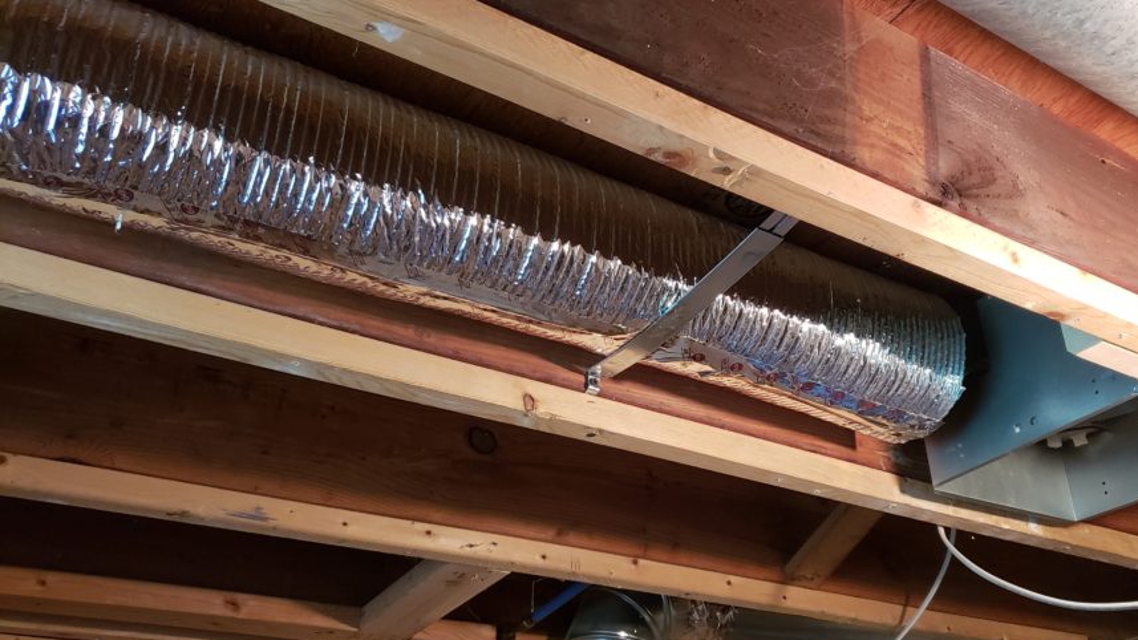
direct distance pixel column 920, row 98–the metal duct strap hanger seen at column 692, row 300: 0.43 meters.
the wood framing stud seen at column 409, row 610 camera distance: 2.48 meters.
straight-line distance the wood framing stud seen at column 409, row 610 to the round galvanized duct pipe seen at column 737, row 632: 0.71 meters.
